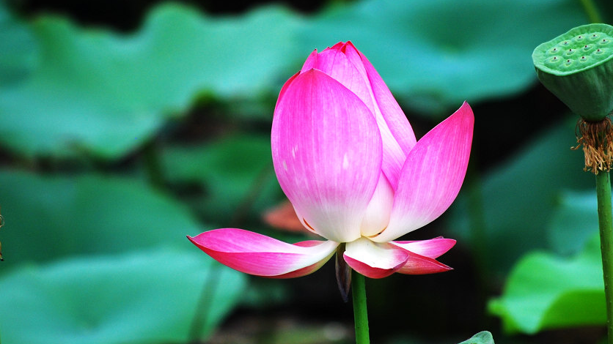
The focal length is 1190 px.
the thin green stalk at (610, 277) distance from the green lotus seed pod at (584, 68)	180 mm
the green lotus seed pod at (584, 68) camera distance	923 mm
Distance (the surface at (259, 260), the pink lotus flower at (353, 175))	102 mm
